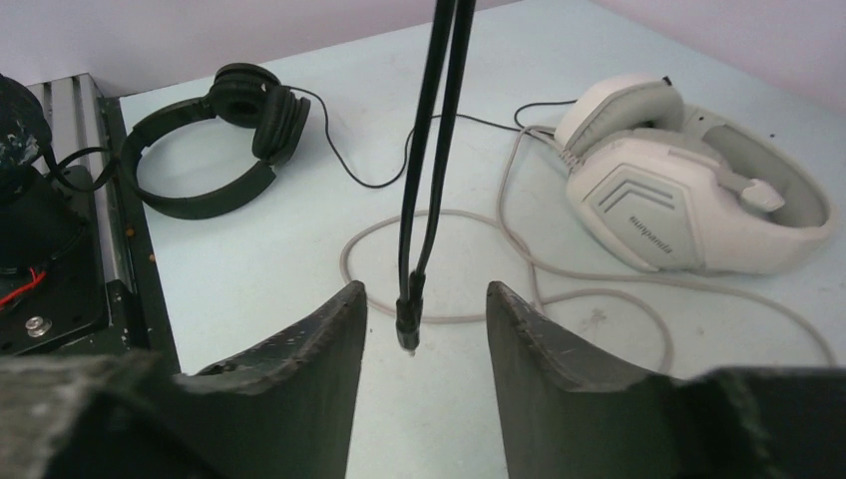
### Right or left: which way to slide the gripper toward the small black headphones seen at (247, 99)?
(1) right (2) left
2

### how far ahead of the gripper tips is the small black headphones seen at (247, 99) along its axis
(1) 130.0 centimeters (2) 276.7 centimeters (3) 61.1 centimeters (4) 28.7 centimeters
4

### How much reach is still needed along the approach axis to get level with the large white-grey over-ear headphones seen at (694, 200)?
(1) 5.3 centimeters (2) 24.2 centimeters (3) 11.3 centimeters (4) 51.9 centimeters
3

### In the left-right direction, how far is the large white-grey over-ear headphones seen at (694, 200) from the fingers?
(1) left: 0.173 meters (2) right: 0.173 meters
2

